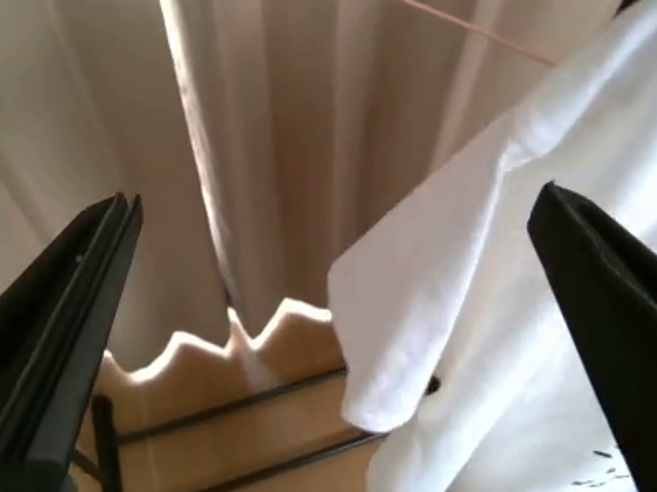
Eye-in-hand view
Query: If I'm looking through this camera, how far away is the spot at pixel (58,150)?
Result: It's roughly 76.6 cm from the lens.
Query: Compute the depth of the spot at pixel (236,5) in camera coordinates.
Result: Approximately 70.0 cm.
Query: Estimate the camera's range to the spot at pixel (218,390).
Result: Looks like 132.7 cm.
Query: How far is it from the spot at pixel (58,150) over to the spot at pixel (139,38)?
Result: I get 21.6 cm.
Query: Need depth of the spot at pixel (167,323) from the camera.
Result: I'd say 129.0 cm.
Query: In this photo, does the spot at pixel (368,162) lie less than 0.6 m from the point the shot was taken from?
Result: no
